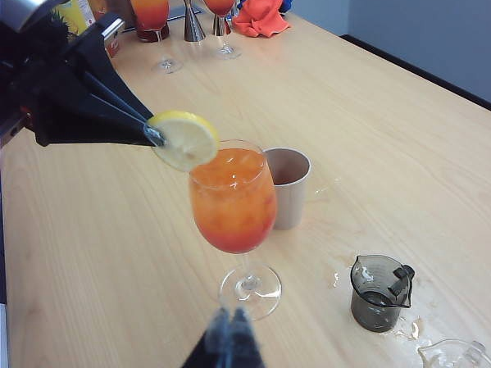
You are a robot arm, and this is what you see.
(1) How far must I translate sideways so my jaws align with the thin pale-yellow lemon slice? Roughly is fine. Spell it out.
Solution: left six centimetres
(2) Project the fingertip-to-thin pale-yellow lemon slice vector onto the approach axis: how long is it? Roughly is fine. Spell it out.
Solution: eighteen centimetres
